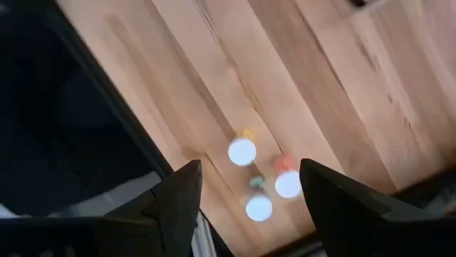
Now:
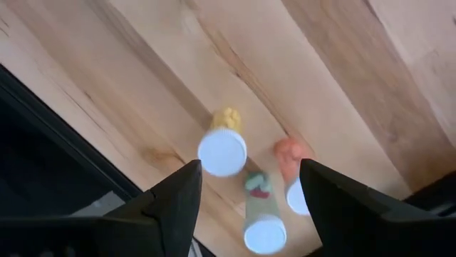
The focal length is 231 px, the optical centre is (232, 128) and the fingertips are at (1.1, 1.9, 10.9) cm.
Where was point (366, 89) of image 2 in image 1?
[335, 129]
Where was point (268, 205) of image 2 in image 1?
[263, 199]
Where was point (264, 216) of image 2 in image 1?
[259, 207]
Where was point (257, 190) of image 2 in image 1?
[257, 187]
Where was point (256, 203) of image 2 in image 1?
[255, 196]
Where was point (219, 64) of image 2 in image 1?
[245, 101]
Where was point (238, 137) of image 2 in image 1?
[253, 144]
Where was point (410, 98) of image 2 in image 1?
[363, 140]
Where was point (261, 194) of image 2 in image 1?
[259, 190]
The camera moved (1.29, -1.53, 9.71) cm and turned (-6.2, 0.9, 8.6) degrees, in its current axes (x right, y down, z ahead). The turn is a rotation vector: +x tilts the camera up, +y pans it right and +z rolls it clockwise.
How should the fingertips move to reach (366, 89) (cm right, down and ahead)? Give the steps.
Same point in image 1: (335, 129)
Lens distortion: small
With the camera's turn undone = (335, 129) rotated by (6.2, -0.9, -8.6) degrees = (329, 89)
Shift in x = 329 − 366 = -37 px
Pixels from centre = 329 − 232 = 97 px
Depth = (focal length × move right − pixels from centre × move ahead) ÷ shift = (231 × 1.29 − 97 × 9.71) ÷ (-37) = (297.99 − 941.87) ÷ (-37) = -643.88 ÷ (-37) = 17.4 cm
Right of the camera = (x − centre x) × depth ÷ focal length = (366 − 232) × 17.4 ÷ 231 = 10.1 cm
Down from the camera = (y − centre y) × depth ÷ focal length = (89 − 128) × 17.4 ÷ 231 = -2.9 cm
From the fingertips = (right, down, depth) − fingertips = (10.1, -2.9, 17.4) − (1.1, 1.9, 10.9) = (9.0, -4.8, 6.5) cm
Between the fingers? no
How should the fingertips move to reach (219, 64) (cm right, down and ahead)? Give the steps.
Same point in image 1: (245, 101)
Lens distortion: small, but there's too little parallax to triangulate reliably
Estimated depth ≈ 16.7 cm
Right of the camera = (x − centre x) × depth ÷ focal length = (219 − 232) × 16.7 ÷ 231 = -0.9 cm
Down from the camera = (y − centre y) × depth ÷ focal length = (64 − 128) × 16.7 ÷ 231 = -4.6 cm
From the fingertips = (right, down, depth) − fingertips = (-0.9, -4.6, 16.7) − (1.1, 1.9, 10.9) = (-2.0, -6.5, 5.8) cm
Between the fingers? no
